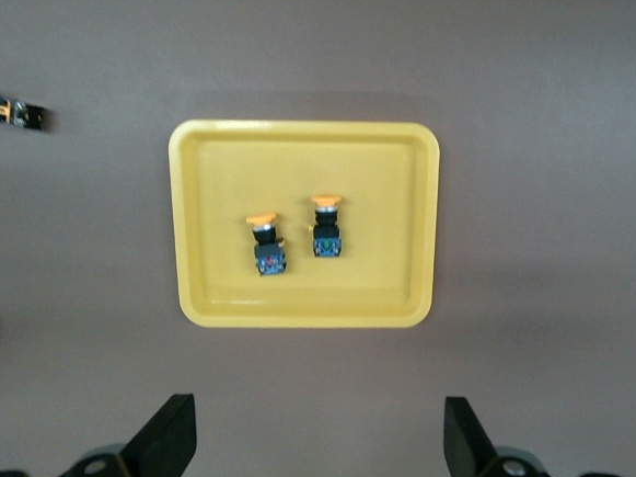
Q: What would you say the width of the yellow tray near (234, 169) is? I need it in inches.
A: Approximately 13.1in
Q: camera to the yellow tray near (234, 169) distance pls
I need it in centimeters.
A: Approximately 54.9cm
